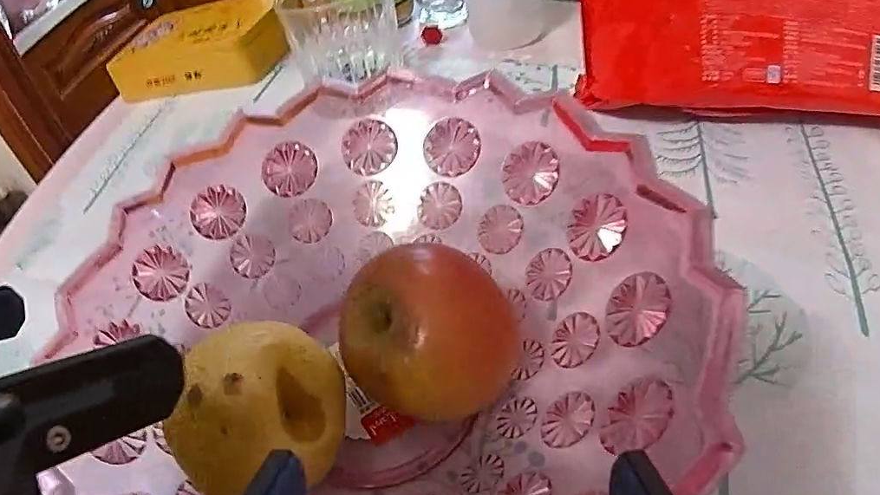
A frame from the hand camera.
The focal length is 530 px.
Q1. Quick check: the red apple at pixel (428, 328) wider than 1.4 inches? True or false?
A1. true

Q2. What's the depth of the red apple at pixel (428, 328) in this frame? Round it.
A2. 18 centimeters

